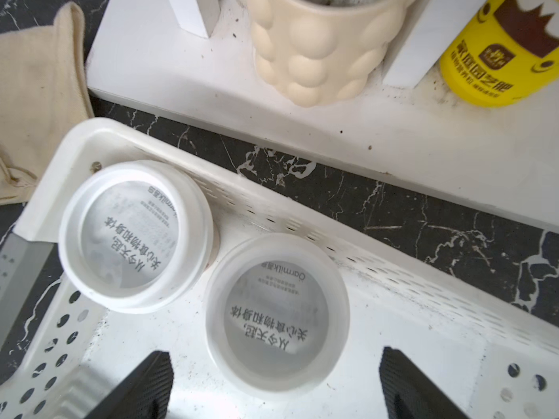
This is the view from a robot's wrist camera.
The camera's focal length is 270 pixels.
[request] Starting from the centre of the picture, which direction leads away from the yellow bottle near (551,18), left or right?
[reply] Left.
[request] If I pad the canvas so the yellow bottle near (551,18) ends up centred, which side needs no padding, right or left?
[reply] Left.
